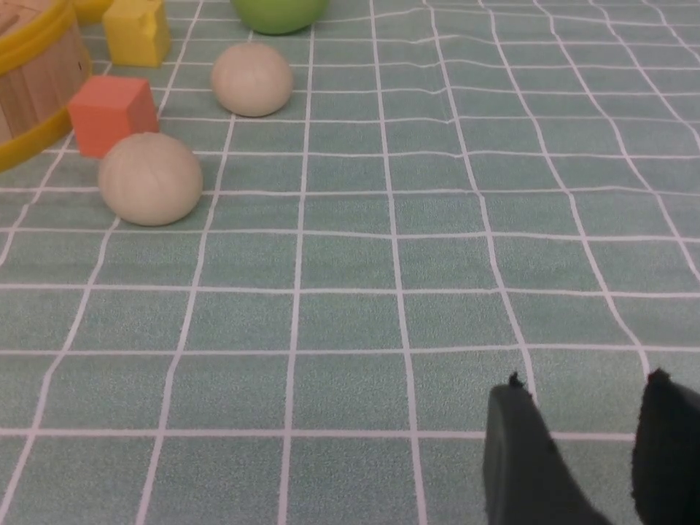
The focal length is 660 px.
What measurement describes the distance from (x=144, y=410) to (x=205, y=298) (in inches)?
2.50

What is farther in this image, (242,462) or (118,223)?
(118,223)

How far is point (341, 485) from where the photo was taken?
236 millimetres

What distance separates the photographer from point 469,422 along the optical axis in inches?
9.99

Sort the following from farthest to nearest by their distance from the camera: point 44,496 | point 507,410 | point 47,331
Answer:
point 47,331 > point 44,496 > point 507,410

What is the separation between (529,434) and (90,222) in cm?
30.1

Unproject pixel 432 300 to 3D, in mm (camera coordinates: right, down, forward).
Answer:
(37, 17, 299)

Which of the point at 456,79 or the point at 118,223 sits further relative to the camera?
the point at 456,79

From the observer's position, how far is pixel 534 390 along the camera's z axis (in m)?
0.264

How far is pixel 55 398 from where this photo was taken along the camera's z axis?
262 millimetres

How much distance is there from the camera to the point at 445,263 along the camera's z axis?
0.316m

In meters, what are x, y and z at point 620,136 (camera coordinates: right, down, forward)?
(0.157, -0.073, 0.394)

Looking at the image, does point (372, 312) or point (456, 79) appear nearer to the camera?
point (372, 312)

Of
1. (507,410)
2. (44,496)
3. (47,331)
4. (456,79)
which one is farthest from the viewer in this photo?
(456,79)

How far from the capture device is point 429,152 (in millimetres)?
392

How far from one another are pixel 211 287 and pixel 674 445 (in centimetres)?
24.1

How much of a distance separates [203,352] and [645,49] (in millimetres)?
387

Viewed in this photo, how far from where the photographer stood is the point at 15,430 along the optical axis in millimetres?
252

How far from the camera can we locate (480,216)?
1.115 ft

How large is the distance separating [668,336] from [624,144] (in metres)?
0.144

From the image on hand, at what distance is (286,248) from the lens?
1.095 ft

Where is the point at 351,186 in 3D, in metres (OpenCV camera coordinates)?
(0.001, -0.043, 0.374)
